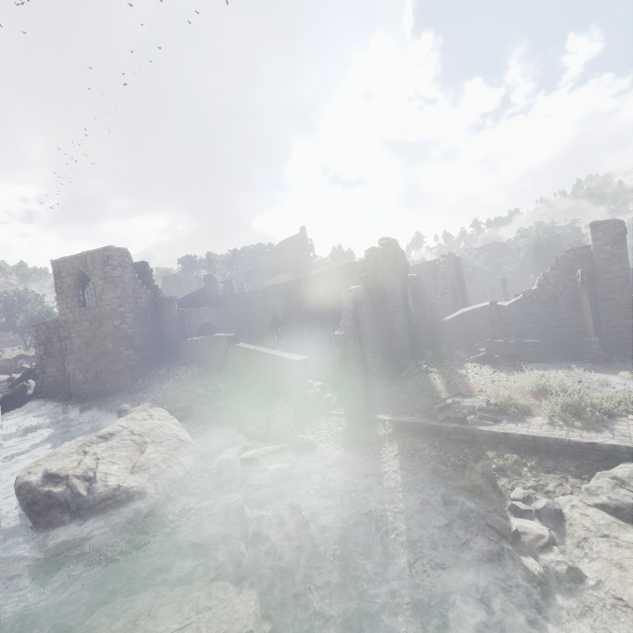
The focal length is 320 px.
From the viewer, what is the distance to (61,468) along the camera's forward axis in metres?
9.80

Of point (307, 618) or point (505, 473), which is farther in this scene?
point (505, 473)

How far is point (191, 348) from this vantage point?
83.4 feet

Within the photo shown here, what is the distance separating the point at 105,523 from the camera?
9664mm

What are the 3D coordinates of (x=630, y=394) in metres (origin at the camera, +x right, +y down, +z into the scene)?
(10.92, 2.70, 11.01)

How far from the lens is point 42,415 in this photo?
23781 millimetres

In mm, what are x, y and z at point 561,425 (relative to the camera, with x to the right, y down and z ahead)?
(7638, 3410, 9875)

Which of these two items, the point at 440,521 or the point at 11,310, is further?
the point at 11,310

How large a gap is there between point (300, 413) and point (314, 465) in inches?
144

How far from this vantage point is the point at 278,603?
7312 mm

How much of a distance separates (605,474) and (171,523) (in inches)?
508

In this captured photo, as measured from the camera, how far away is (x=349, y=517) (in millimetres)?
9203

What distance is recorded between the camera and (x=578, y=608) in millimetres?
5555

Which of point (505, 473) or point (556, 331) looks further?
point (556, 331)

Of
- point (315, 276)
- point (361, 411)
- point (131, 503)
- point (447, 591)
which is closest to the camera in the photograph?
point (447, 591)

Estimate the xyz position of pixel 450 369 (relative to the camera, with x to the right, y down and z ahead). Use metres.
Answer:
(7.24, 2.86, 17.09)

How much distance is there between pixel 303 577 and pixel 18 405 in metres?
32.9

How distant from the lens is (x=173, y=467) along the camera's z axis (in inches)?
490

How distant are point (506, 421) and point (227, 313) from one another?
28.1 metres

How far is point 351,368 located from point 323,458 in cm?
372

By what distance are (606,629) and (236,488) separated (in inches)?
407

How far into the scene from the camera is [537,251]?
42438 millimetres

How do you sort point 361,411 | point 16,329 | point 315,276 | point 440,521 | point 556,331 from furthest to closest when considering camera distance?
point 16,329
point 315,276
point 556,331
point 361,411
point 440,521
